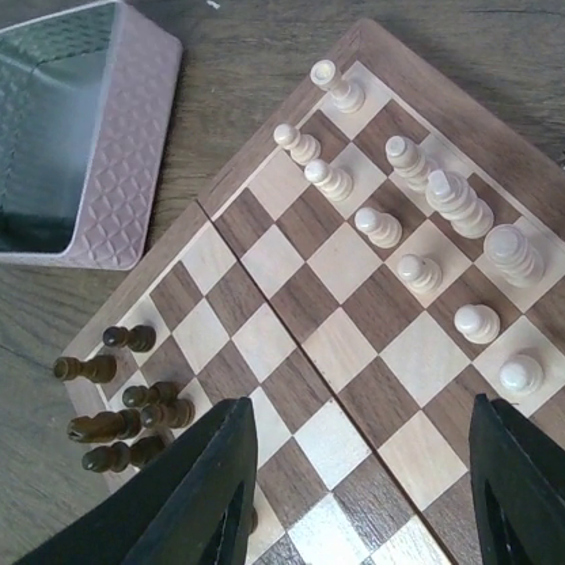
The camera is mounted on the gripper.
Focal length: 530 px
How much lateral travel brings the tool tip in line with the board near (399, 378)? Report lengths in centimetres. Answer: right 1.8 cm
Align with the pawn near (478, 321): left or right? Answer: right
